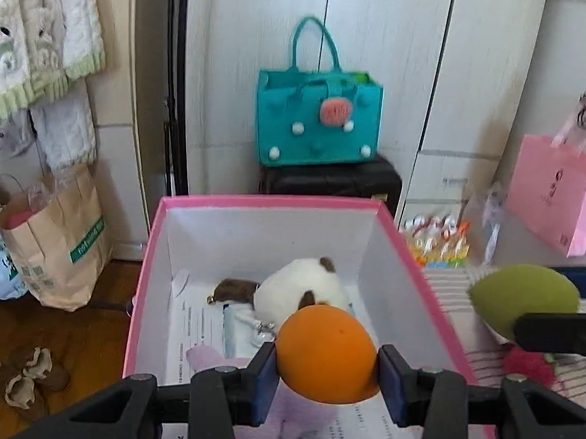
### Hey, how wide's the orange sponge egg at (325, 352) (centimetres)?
Approximately 3.5 centimetres.

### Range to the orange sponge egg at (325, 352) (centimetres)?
Approximately 12.8 centimetres.

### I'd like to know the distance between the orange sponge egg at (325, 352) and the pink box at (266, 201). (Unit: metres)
Approximately 0.218 metres.

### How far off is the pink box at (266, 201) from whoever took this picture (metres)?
Approximately 0.323 metres.

